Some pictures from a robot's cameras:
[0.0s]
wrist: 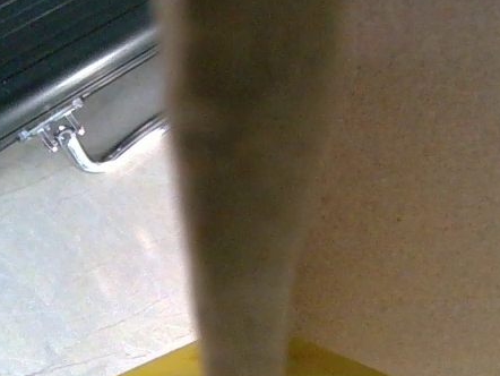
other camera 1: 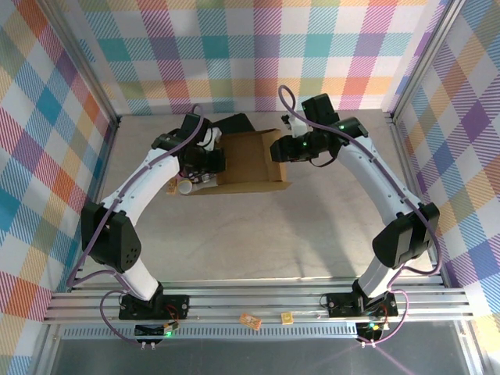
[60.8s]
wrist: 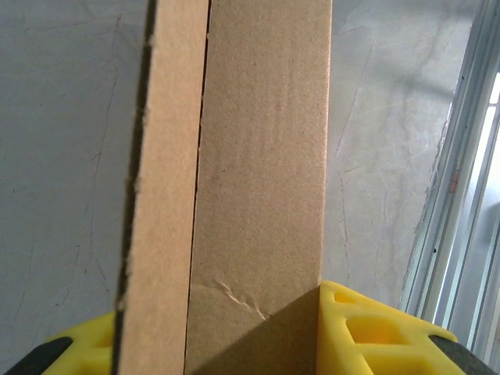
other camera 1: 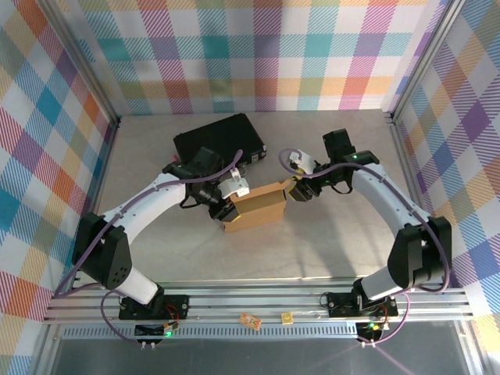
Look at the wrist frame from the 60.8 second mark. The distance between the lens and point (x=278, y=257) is 7.5 centimetres.
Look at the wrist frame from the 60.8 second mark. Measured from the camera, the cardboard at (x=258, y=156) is 7.6 centimetres away.
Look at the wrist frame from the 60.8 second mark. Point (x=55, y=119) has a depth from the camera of 19.7 centimetres.
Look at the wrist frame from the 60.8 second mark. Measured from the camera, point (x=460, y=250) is 26.2 centimetres away.
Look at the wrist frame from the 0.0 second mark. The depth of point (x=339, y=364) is 7.4 centimetres.
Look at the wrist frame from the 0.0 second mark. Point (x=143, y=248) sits 25.6 centimetres from the camera.
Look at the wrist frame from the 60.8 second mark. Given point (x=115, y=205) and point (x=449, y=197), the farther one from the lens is point (x=449, y=197).
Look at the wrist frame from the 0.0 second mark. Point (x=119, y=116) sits 25.0 centimetres from the camera.
